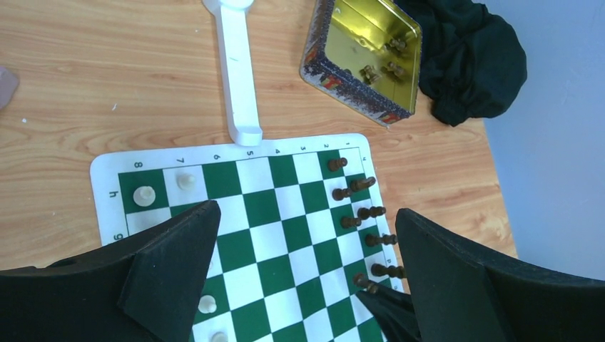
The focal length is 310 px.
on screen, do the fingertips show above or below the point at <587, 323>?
above
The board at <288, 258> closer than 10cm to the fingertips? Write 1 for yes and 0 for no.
0
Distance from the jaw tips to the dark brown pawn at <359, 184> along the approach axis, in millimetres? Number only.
166
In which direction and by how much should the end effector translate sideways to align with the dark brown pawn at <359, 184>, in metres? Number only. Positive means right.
0.06
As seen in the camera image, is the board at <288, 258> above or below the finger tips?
below
